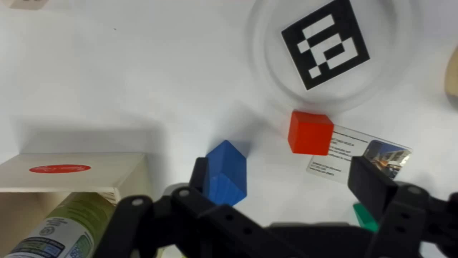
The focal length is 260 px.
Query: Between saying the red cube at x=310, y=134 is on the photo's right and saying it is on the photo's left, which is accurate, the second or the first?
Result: The first.
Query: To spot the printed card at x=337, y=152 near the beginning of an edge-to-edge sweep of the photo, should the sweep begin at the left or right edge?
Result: Right.
